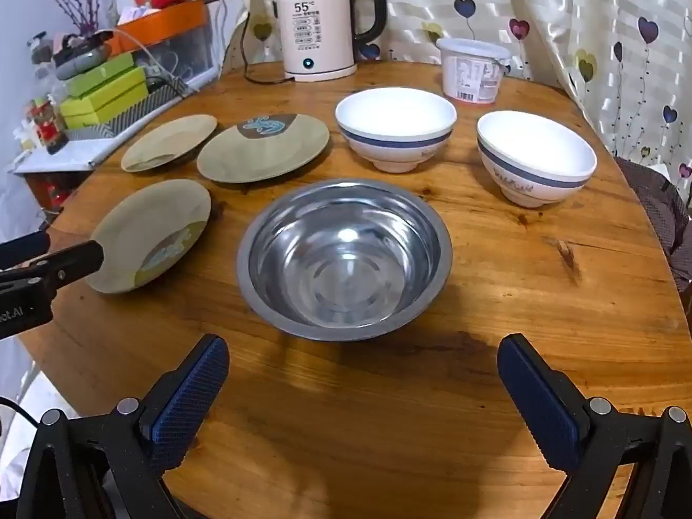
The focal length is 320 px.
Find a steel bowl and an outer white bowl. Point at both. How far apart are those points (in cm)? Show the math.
Steel bowl: pixel (345, 259), depth ≈ 23.1 cm
Outer white bowl: pixel (566, 162), depth ≈ 25.3 cm
Difference across the image ≈ 22.3 cm
Depth difference = 25.3 - 23.1 = 2.2 cm
Distance = √(difference across the image² + depth difference²) = √(22.3² + 2.2²) = 22.4 cm
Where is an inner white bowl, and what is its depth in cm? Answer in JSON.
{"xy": [392, 113], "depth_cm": 31.3}
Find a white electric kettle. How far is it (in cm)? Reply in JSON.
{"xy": [316, 17], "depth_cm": 45.1}
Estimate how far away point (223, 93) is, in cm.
54.2
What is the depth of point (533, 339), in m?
0.180
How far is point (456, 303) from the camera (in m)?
0.205
